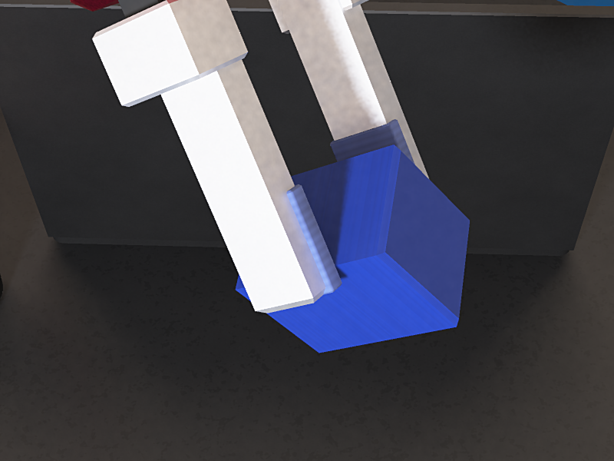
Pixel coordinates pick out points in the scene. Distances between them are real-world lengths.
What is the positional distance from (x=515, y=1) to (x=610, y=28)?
409 mm

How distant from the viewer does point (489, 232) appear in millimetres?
739

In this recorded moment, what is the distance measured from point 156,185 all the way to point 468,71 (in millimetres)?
213

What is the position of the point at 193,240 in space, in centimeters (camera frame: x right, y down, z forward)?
(-7.6, 0.6, 76.1)

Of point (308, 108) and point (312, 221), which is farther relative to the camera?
point (308, 108)

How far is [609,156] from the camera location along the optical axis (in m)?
0.832

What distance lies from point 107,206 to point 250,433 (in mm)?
179

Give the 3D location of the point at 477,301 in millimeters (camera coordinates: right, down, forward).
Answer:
(109, 45, 732)

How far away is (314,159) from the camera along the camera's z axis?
26.86 inches

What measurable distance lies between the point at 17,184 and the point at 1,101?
6.84 inches

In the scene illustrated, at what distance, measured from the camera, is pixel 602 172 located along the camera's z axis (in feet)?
2.690

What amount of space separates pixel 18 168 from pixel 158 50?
59.0cm

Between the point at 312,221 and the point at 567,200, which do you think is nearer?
the point at 312,221

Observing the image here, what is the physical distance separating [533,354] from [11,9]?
364 mm

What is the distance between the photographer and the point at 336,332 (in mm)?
322

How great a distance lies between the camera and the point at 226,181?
28.2 centimetres

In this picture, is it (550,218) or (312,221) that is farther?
(550,218)

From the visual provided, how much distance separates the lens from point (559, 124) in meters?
0.646

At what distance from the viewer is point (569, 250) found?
0.752 m

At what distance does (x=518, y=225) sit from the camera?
73.1cm

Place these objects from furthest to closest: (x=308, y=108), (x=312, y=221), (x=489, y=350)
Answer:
(x=489, y=350) → (x=308, y=108) → (x=312, y=221)

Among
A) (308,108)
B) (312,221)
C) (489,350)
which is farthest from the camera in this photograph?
(489,350)

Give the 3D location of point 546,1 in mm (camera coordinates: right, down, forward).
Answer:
(205, -195, 978)
